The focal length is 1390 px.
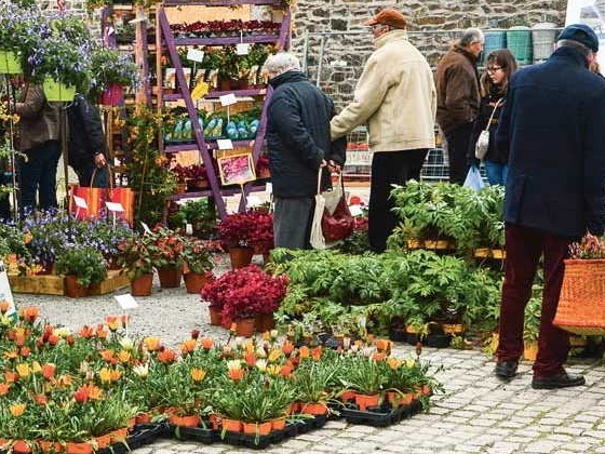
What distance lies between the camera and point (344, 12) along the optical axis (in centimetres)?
1987

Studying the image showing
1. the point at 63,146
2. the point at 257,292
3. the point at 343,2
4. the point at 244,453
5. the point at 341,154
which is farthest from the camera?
the point at 343,2

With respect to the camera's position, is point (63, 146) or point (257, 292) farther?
point (63, 146)

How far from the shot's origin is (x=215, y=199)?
1331cm

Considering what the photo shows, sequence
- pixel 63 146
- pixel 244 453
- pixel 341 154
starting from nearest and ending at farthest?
pixel 244 453 → pixel 341 154 → pixel 63 146

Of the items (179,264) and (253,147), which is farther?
(253,147)

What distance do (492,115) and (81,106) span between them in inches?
147

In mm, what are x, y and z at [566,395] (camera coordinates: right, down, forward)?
(1376, 875, 7248)

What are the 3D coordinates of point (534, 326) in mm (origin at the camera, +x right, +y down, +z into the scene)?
(1329, 573, 7976)

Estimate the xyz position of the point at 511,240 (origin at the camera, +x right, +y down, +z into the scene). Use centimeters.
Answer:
(111, 7, 740)

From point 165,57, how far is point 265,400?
295 inches

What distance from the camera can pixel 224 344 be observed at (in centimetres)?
849

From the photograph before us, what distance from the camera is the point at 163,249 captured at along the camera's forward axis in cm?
1088

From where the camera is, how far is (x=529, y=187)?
7.21 metres

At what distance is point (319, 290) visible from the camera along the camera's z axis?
350 inches

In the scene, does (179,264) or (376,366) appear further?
(179,264)

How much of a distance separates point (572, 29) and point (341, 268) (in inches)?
92.3

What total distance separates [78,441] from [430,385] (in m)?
1.92

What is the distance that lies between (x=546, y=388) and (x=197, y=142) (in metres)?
6.44

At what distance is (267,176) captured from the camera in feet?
45.2

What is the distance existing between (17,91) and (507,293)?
22.2ft

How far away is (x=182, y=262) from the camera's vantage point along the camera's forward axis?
10.9 metres

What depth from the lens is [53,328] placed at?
27.3ft
